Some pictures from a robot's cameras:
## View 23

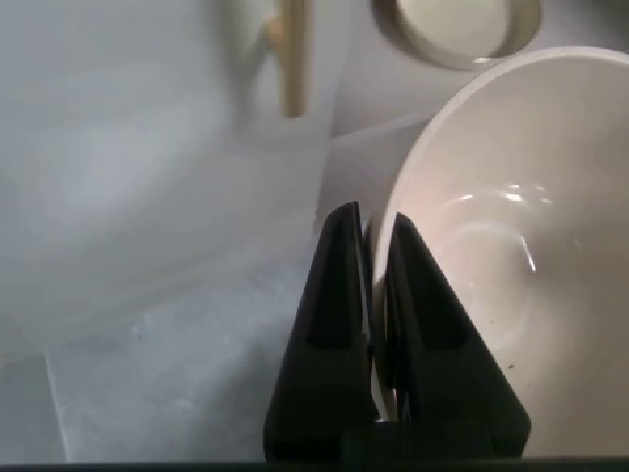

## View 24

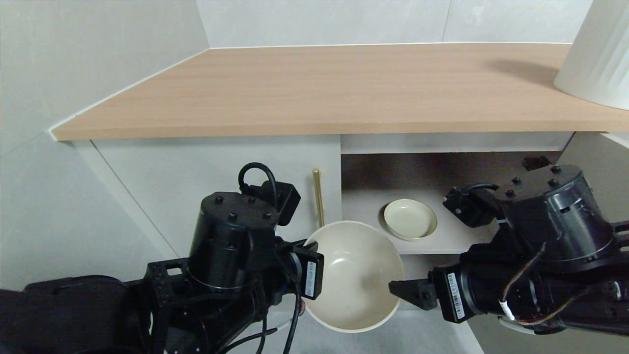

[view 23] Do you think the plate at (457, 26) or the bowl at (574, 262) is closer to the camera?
bowl
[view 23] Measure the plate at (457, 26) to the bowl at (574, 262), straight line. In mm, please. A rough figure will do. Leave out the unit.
322
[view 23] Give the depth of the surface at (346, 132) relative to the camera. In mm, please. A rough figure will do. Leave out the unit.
360
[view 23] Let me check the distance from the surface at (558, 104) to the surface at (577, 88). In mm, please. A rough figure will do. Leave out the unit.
7
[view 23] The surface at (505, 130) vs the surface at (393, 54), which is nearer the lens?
surface at (505, 130)
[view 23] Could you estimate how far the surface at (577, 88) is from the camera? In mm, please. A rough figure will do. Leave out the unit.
130
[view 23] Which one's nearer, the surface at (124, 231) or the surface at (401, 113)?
surface at (124, 231)
